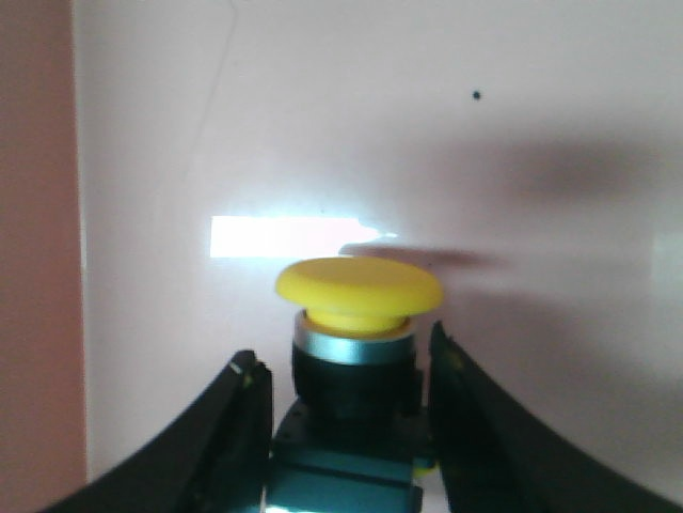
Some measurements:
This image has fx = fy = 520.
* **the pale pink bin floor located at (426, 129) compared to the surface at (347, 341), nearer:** the surface at (347, 341)
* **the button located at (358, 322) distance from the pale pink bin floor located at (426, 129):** 7.8 cm
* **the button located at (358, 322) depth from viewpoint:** 10.9 cm
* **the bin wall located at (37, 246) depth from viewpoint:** 16.3 cm
